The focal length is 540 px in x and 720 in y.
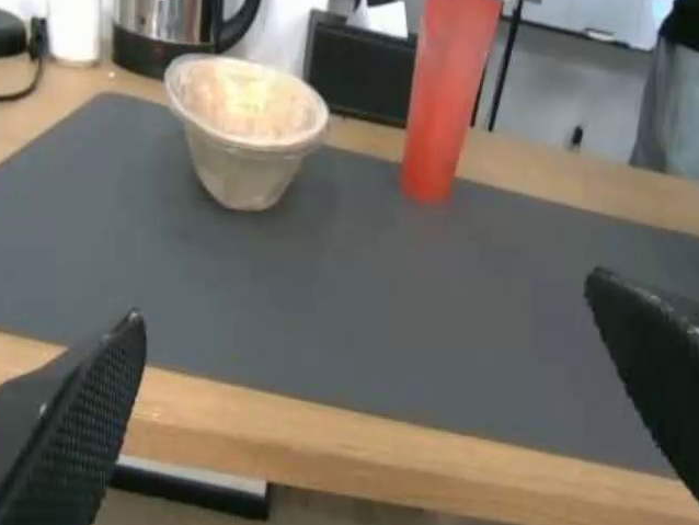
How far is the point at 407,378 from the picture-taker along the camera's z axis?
352mm

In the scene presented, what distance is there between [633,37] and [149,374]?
10.478 ft

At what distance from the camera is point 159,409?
28.2 centimetres

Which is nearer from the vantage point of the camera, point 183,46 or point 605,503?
point 605,503

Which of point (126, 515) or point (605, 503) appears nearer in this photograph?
point (605, 503)

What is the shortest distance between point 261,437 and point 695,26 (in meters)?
1.206

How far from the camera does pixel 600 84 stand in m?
3.173

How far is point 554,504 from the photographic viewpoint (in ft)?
0.992

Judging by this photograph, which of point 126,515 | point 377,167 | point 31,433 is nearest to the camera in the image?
point 31,433

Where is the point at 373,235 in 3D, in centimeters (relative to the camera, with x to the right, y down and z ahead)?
(2.1, -1.9, 50.7)

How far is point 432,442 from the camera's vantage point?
311mm

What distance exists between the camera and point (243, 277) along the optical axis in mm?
399

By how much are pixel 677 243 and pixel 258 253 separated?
1.773 feet

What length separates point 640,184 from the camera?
880 millimetres

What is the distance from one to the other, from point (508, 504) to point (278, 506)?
107.8 centimetres

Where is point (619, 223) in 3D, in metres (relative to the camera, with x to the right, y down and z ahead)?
(0.339, -0.037, 0.699)

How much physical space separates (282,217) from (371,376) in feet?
0.614

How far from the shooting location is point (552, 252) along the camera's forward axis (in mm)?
570

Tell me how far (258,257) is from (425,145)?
227 mm

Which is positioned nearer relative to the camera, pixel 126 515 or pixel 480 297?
pixel 480 297

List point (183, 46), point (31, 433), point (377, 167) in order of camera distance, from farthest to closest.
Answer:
1. point (183, 46)
2. point (377, 167)
3. point (31, 433)

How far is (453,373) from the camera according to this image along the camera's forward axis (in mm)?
367

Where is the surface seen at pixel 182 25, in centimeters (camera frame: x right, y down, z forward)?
(-23.4, -24.7, 73.7)
